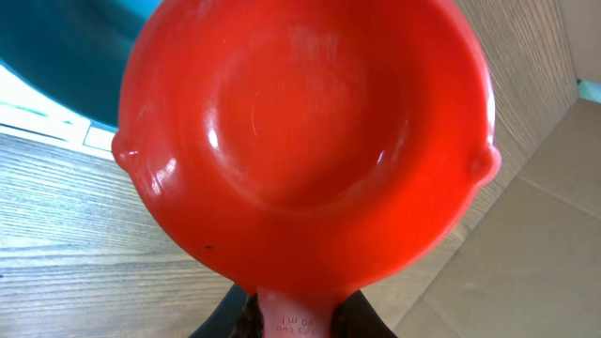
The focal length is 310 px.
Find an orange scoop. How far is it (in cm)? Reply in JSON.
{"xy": [305, 153], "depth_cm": 9.8}
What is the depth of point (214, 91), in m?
0.09
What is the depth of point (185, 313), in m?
0.39
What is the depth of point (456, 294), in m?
0.77
